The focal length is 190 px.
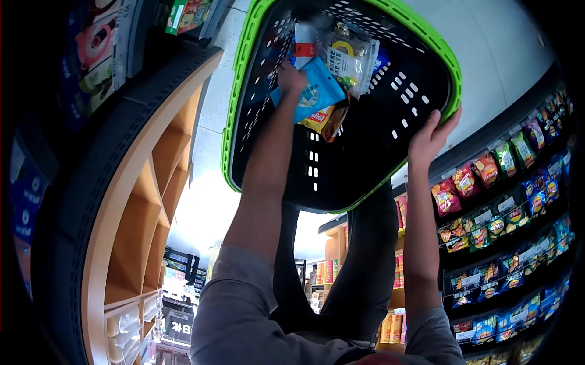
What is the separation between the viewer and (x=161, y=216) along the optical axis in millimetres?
665

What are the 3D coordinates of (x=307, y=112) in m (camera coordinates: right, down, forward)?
(0.039, -0.244, 0.565)

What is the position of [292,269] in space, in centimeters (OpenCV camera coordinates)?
(-1.0, 23.2, 50.6)

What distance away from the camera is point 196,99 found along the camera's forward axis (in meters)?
0.587

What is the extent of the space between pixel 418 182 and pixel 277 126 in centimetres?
28.2

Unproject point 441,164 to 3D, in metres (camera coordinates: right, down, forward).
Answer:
(0.841, -0.140, 0.838)

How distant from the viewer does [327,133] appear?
1.963ft

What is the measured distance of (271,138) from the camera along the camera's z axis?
319 millimetres

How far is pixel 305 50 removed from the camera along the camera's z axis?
0.431 meters

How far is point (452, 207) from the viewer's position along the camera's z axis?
752mm

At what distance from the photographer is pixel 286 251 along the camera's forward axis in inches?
19.92

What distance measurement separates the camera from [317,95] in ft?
1.679

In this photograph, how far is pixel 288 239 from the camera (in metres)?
0.521
